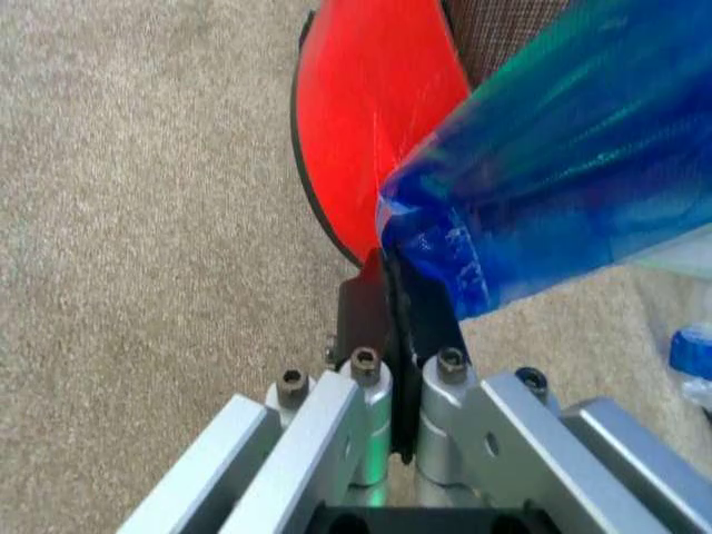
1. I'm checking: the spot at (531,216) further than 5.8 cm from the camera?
yes
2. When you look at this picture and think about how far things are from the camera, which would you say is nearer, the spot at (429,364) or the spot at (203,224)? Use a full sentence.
Between the spot at (429,364) and the spot at (203,224), the one that comes first in depth is the spot at (429,364).
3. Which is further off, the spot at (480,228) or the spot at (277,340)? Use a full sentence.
Comparing the spot at (277,340) and the spot at (480,228), the more distant object is the spot at (277,340).
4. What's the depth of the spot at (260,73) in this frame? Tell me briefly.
The spot at (260,73) sits 38.8 cm from the camera.
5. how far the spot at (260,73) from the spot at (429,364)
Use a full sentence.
A straight line from the spot at (260,73) to the spot at (429,364) would be 36.5 cm long.
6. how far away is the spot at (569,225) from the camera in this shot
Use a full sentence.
The picture puts the spot at (569,225) at a depth of 10.5 cm.
